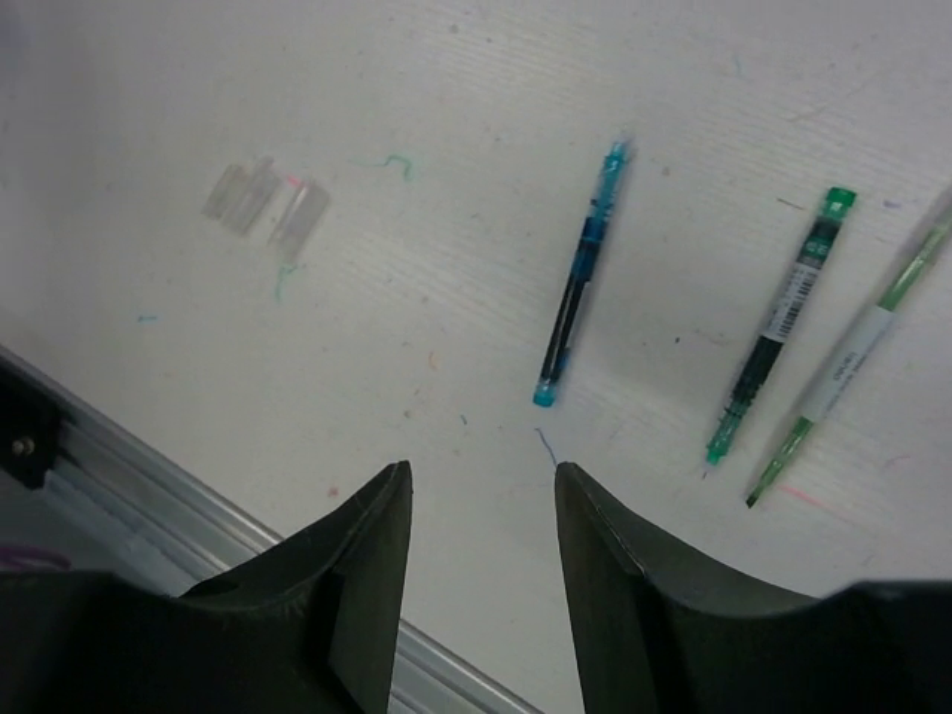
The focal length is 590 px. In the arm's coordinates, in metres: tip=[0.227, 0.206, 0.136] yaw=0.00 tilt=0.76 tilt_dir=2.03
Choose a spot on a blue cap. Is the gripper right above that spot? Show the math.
Blue cap: at (543, 397)
Where the gripper would land: (591, 353)
Error right in the image ≈ -0.019 m
Error up in the image ≈ -0.021 m
Image right, in the arm's axes = (cos(yaw), sin(yaw)) = (cos(0.00), sin(0.00)) = (1.000, 0.000)
Image up, in the arm's axes = (-sin(yaw), cos(yaw)) = (0.000, 1.000)
Move = error right * image right + error up * image up = -0.019 * (1.000, 0.000) + (-0.021) * (0.000, 1.000) = (-0.019, -0.021) m
New position = tip + move = (0.227, 0.206) + (-0.019, -0.021) = (0.208, 0.185) m
Length of the move = sqrt((-0.019)^2 + (-0.021)^2) = 0.028 m
Lined up (within 0.02 m)? 0.028 >= 0.02, so no
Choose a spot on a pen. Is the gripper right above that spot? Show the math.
Pen: at (613, 170)
Where the gripper would land: (591, 353)
Error right in the image ≈ 0.008 m
Error up in the image ≈ 0.076 m
Image right, in the arm's axes = (cos(yaw), sin(yaw)) = (cos(0.00), sin(0.00)) = (1.000, 0.000)
Image up, in the arm's axes = (-sin(yaw), cos(yaw)) = (0.000, 1.000)
Move = error right * image right + error up * image up = 0.008 * (1.000, 0.000) + 0.076 * (0.000, 1.000) = (0.008, 0.076) m
New position = tip + move = (0.227, 0.206) + (0.008, 0.076) = (0.235, 0.282) m
Length of the move = sqrt(0.008^2 + 0.076^2) = 0.076 m
Lined up (within 0.02 m)? 0.076 >= 0.02, so no
